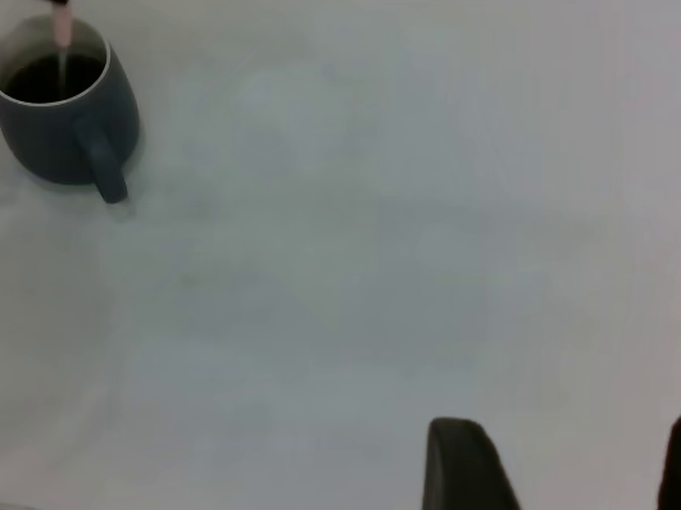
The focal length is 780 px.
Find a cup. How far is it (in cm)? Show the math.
Location: (78, 140)
Edge pixels: (3, 133), (131, 91)
Apparent span = √((131 − 3)² + (133 − 91)²) = 135 px
True span ≈ 9.2 cm
Depth = focal length × true span ÷ apparent span = 780 × 9.2 ÷ 135 = 53.2 cm
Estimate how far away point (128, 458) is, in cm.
47.2
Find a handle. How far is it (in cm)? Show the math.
Location: (107, 169)
Edge pixels: (85, 118), (119, 201)
Apparent span = √((119 − 85)² + (201 − 118)²) = 90 px
True span ≈ 6.1 cm
Depth = focal length × true span ÷ apparent span = 780 × 6.1 ÷ 90 = 52.9 cm
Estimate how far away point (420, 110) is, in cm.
60.4
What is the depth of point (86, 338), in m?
0.51
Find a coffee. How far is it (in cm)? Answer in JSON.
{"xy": [35, 85], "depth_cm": 55.3}
